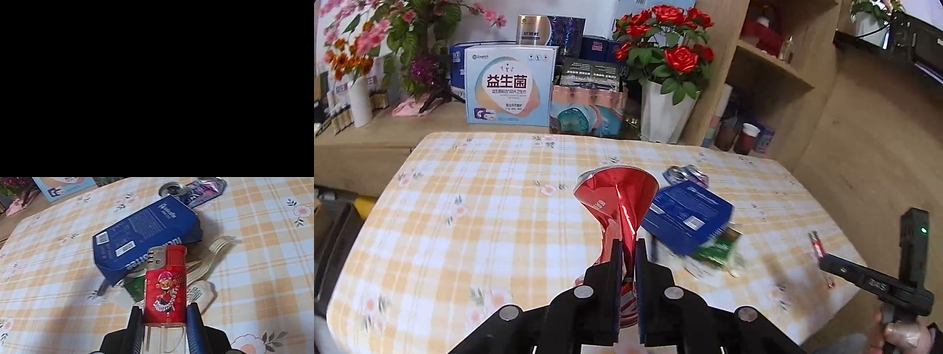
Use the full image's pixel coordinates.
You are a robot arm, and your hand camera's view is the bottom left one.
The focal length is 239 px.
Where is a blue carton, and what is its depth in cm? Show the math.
Pixel: (144, 235)
Edges: (95, 265), (193, 210)
Size in the image = sqrt((193 - 95)^2 + (265 - 210)^2) = 112 px
Physical size ≈ 15.0 cm
Distance = focal length * physical size / size in the image = 239 * 15.0 / 112 = 32.0 cm
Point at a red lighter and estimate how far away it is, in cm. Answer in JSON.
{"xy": [165, 293], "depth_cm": 12.7}
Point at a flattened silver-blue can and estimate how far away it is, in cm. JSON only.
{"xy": [199, 188], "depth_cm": 43.9}
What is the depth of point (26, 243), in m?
0.596
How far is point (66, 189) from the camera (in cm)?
79.9
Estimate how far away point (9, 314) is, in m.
0.403
